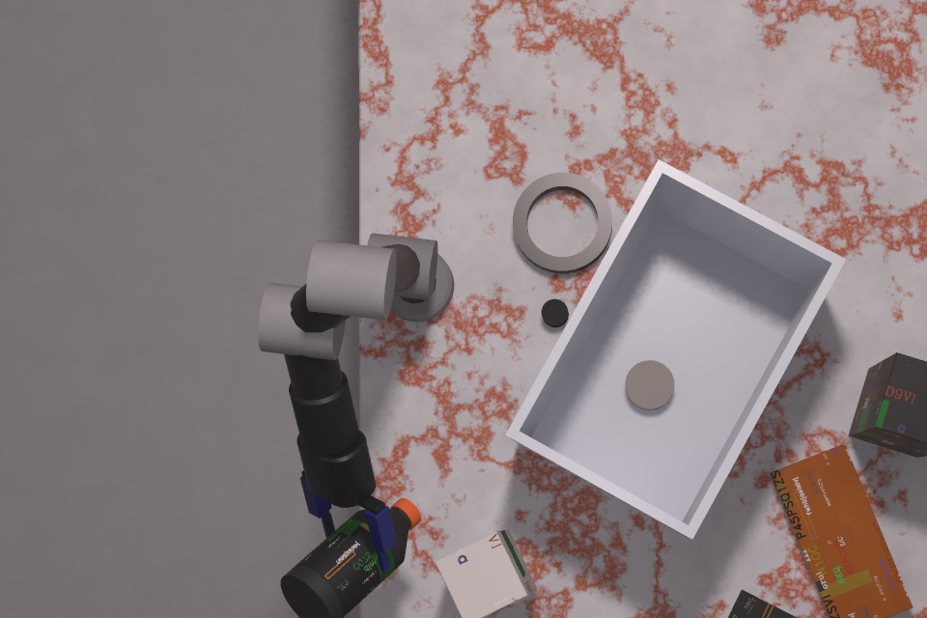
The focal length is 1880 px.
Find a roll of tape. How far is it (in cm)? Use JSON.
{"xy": [562, 184], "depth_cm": 199.7}
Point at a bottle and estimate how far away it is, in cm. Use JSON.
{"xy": [346, 566], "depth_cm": 175.6}
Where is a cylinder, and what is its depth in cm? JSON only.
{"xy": [649, 385], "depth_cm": 196.7}
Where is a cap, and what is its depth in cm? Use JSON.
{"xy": [554, 313], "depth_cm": 198.5}
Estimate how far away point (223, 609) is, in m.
2.647
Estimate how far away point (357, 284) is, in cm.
153.2
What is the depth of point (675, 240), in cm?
200.2
